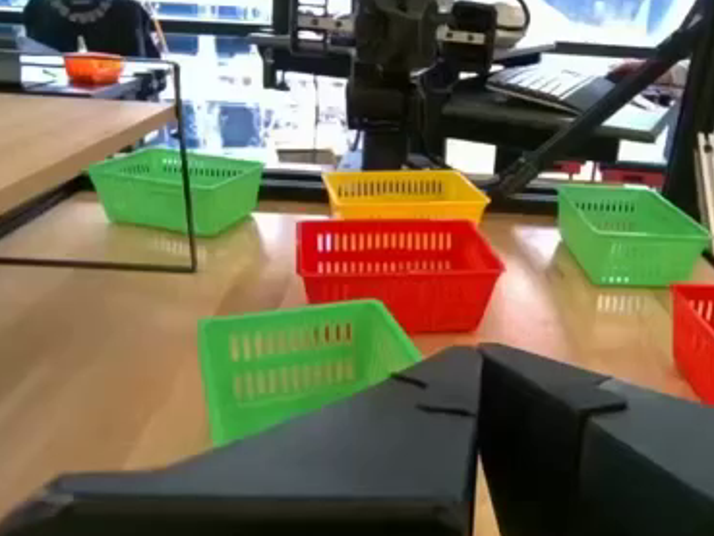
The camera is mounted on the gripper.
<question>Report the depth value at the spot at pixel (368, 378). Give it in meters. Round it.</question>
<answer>0.43 m</answer>
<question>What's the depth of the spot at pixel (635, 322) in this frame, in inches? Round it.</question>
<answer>21 in</answer>
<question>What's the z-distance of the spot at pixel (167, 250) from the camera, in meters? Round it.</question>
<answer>0.65 m</answer>
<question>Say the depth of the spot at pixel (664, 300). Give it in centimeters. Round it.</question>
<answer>57 cm</answer>
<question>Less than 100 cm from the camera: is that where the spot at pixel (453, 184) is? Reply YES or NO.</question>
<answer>YES</answer>
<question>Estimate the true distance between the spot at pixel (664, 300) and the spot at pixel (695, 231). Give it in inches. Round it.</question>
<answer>3 in</answer>
